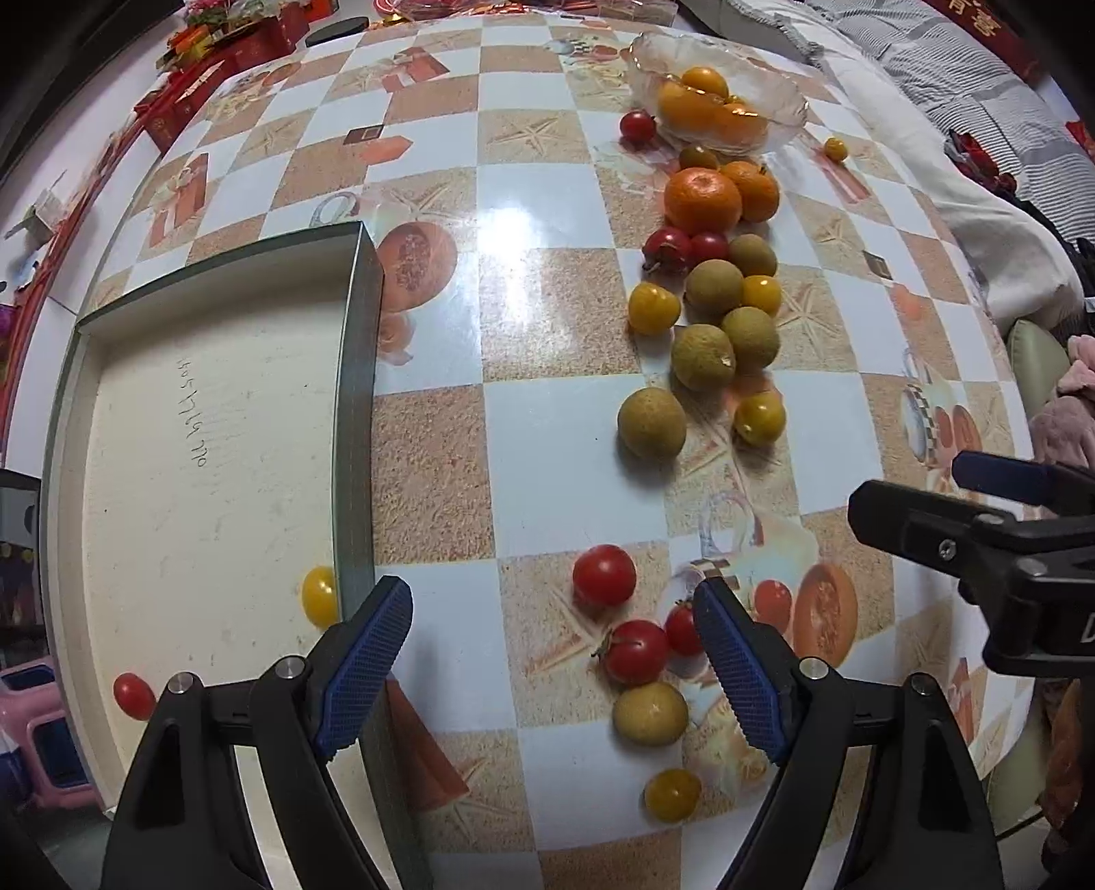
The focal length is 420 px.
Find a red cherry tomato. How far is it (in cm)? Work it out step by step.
Location: (602, 576)
Edges: (572, 575), (636, 575)
Apparent size = 636 - 572 = 64 px
Real size: about 2.1 cm
Distance = focal length * real size / apparent size = 420 * 2.1 / 64 = 13.8 cm
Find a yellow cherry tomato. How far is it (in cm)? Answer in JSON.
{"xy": [651, 307], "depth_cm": 15.3}
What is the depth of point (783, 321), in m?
0.178
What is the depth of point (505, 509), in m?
0.151
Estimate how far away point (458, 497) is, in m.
0.151
